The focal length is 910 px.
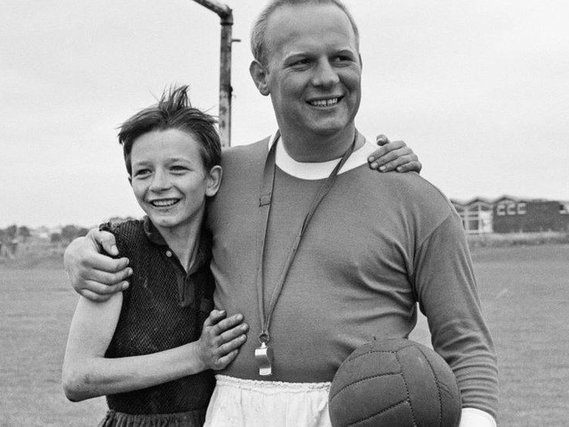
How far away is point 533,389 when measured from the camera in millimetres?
15347

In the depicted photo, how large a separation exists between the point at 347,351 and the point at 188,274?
67 cm

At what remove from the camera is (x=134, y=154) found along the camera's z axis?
3.35 m

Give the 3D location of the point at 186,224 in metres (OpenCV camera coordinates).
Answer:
(-0.36, 0.04, 3.36)

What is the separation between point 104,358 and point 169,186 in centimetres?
65

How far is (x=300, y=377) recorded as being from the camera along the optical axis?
3.05m

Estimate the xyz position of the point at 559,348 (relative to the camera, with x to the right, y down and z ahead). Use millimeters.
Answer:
(6670, 3264, 22162)

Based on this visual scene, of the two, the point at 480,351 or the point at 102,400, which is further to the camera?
the point at 102,400

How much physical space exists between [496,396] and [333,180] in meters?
0.92

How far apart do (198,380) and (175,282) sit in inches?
14.3

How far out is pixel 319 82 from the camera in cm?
307

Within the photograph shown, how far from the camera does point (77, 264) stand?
3.25 meters

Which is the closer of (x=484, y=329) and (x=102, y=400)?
(x=484, y=329)

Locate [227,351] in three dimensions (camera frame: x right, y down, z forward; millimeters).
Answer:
(-195, 471, 3123)

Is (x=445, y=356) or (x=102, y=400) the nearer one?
(x=445, y=356)

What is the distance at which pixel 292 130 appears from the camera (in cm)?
327

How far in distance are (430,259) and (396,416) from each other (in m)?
0.58

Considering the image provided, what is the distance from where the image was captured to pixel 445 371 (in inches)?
110

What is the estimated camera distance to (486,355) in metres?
3.01

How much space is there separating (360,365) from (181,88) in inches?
54.0

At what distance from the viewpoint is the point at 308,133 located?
10.6 ft
